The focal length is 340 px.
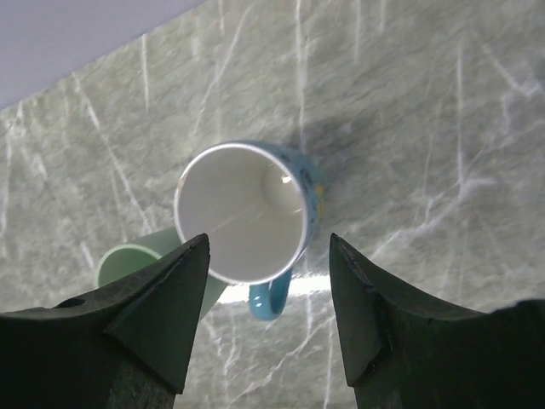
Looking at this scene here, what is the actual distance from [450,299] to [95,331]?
0.871 feet

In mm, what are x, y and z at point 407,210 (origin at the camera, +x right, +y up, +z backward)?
(98, -6, -255)

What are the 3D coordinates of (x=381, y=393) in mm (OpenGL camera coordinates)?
(23, -43, -76)

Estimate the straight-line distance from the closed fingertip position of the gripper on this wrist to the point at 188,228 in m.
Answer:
0.07

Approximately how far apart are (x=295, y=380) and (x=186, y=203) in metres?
0.22

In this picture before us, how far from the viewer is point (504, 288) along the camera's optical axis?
24.5 cm

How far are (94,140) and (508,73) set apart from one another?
1.177 ft

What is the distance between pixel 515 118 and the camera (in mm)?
220

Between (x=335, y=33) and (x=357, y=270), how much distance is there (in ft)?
0.67

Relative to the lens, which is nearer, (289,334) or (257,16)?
(257,16)

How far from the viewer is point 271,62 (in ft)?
0.87

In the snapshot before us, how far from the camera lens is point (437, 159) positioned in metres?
0.24

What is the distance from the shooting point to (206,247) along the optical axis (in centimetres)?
14.6

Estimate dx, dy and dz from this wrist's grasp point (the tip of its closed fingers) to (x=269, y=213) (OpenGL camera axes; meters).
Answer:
(-0.002, 0.009, -0.129)

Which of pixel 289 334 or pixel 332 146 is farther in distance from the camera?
pixel 289 334

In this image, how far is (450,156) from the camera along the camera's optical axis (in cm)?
23.8

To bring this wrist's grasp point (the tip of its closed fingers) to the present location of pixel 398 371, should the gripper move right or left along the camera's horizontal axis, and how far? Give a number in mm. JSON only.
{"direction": "right", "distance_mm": 28}

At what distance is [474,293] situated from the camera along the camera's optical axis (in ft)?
0.83

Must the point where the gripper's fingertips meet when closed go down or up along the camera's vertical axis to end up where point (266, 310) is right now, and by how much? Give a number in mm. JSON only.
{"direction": "down", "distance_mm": 50}

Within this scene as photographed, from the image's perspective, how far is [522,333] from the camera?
3.4 cm

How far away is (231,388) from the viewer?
352mm

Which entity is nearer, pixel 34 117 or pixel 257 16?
pixel 257 16

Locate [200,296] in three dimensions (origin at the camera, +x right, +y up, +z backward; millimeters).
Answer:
(-32, -38, -135)

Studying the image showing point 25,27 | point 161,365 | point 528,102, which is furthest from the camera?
point 25,27

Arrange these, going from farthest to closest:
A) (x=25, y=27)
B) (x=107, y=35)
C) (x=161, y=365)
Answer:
(x=107, y=35), (x=25, y=27), (x=161, y=365)

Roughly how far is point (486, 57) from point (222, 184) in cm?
19.4

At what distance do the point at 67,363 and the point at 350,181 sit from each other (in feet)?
0.76
